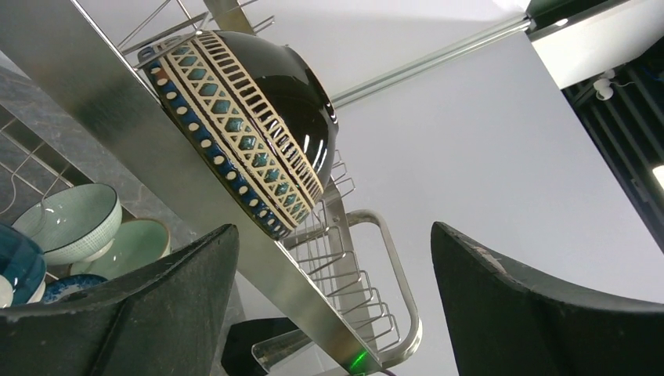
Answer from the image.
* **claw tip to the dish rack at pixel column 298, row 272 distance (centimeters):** 6.1
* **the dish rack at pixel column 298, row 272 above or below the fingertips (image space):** below
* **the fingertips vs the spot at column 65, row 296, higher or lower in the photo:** higher
